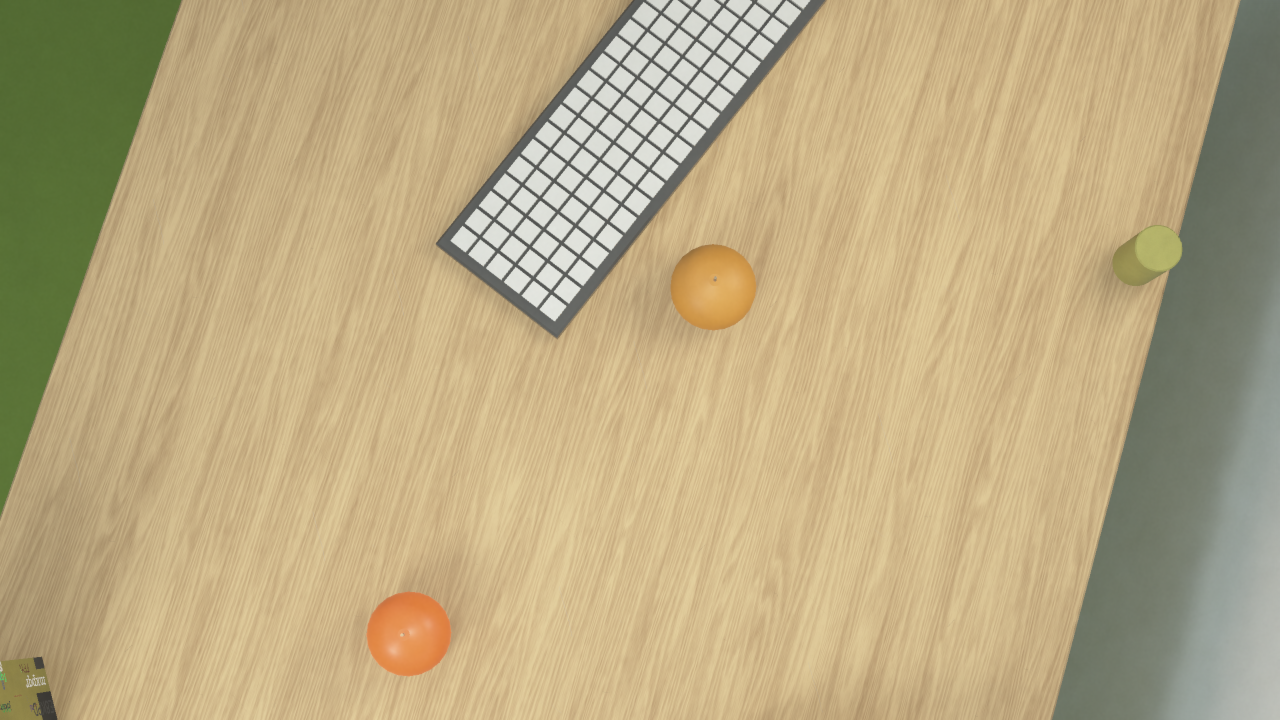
Quick check: how far is the keyboard seen at (616,147) from the cylinder seen at (1147,255) (m)? Number only.
0.44
how far away is the spot at (370,223) from the spot at (674,149)
In m, please. Number only.
0.26
Depth of the keyboard seen at (616,147) from the viewer (m)? Number only.
1.42
Say the depth of the cylinder seen at (1147,255). In m, please. Number only.
1.35
what depth is the spot at (491,247) at
In m, please. Number only.
1.41
What is the distance between the camera and the spot at (674,149) (m)? Number only.
1.42
